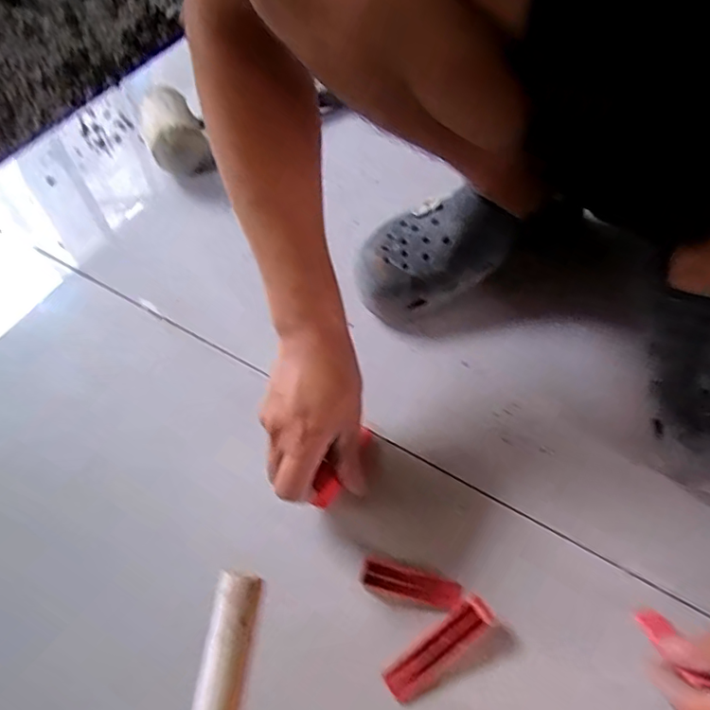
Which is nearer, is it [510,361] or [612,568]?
[612,568]

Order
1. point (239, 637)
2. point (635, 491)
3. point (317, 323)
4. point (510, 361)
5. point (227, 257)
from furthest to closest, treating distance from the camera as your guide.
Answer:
point (227, 257), point (510, 361), point (635, 491), point (317, 323), point (239, 637)

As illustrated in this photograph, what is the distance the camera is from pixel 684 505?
0.457m

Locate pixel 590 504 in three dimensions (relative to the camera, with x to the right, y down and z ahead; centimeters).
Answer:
(19.5, 12.4, 45.6)

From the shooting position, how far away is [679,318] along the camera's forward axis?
48.1 centimetres

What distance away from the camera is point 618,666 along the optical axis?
0.392 m

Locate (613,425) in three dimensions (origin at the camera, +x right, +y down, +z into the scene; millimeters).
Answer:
(228, 62, 483)

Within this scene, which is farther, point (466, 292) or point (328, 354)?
point (466, 292)

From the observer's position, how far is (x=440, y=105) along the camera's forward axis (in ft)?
1.055

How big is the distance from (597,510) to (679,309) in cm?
19.2

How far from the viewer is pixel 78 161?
2.386 ft

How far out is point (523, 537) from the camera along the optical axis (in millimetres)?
452

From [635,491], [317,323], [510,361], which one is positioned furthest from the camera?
[510,361]

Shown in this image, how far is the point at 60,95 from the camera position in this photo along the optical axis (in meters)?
0.814

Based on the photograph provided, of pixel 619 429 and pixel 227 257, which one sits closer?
pixel 619 429

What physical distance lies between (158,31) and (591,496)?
0.930 meters

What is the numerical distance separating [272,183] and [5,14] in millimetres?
931

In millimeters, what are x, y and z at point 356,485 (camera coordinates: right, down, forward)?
(1, 103, 433)

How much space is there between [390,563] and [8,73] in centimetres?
90.8

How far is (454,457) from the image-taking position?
491 mm

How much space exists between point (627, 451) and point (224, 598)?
348 millimetres

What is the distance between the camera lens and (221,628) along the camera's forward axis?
0.303 metres

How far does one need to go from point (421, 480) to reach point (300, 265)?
21.4 centimetres
